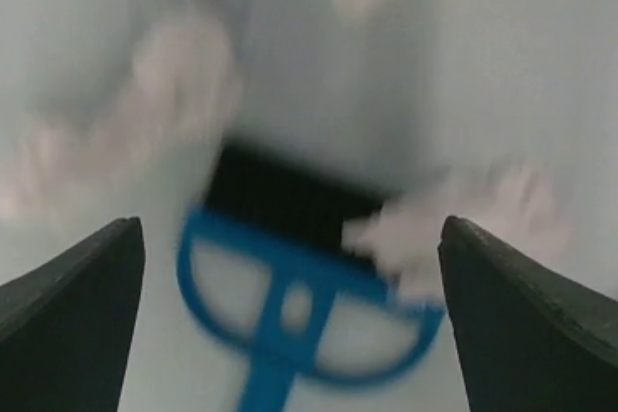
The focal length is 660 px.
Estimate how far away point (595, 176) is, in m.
0.241
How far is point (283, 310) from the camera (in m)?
0.264
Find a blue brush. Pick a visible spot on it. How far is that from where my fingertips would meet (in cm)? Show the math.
Where the fingertips would meet: pixel (290, 234), depth ≈ 14.9 cm
Blue brush: pixel (275, 213), depth ≈ 26.1 cm
Forward = object depth − fingertip depth = 26.1 − 14.9 = 11.2 cm
Right of the fingertips ≈ -0.7 cm
Down from the fingertips ≈ 0.4 cm
Distance = √(forward² + right² + down²) = √(11.2² + (-0.7)² + 0.4²) = 11.2 cm
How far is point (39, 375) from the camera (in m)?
0.091
